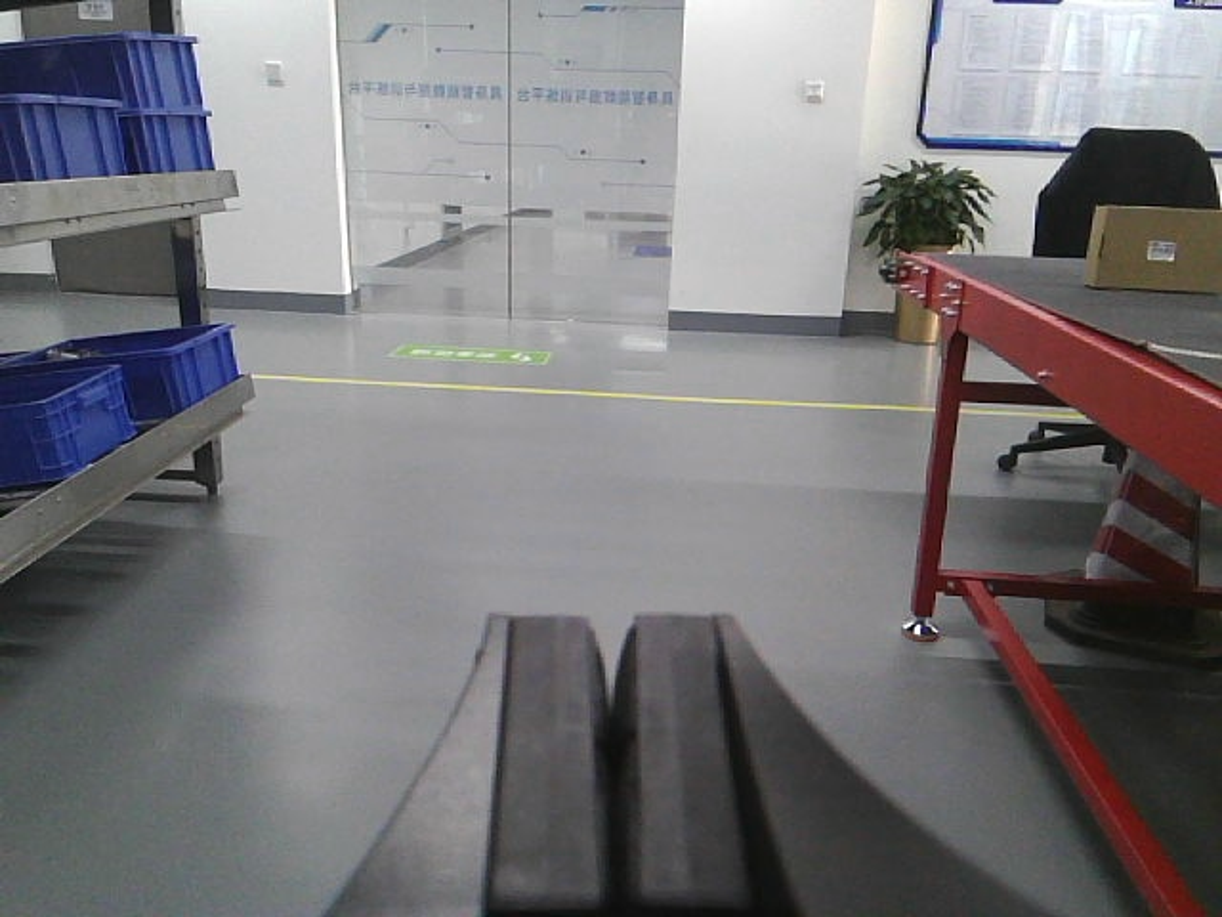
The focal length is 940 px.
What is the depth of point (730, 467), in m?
3.014
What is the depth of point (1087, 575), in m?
2.051
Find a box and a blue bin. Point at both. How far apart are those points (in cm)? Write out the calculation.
Box: pixel (1142, 247), depth ≈ 175.1 cm
Blue bin: pixel (52, 134), depth ≈ 168.7 cm
Offset across the image ≈ 198.2 cm
Depth offset = 175.1 - 168.7 = 6.4 cm
Straight-line distance = sqrt(offset across the image^2 + depth offset^2) = sqrt(198.2^2 + 6.4^2) = 198.3 cm
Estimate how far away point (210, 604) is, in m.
2.042
